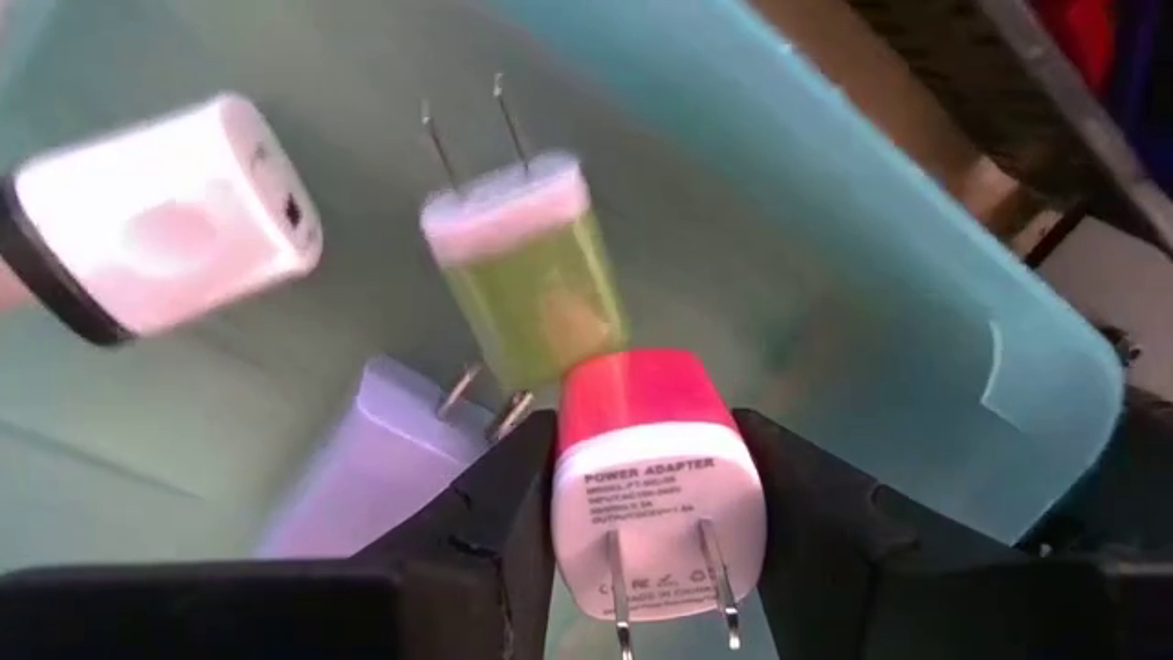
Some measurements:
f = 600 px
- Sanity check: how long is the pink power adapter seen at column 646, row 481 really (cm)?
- 4.2 cm
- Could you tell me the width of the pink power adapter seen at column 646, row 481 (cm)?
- 2.9 cm
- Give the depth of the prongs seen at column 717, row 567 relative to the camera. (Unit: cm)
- 8.1 cm
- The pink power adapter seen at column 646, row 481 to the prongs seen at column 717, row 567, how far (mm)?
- 16 mm
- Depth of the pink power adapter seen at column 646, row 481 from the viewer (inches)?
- 3.1 in
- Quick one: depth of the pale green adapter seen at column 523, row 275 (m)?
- 0.096 m
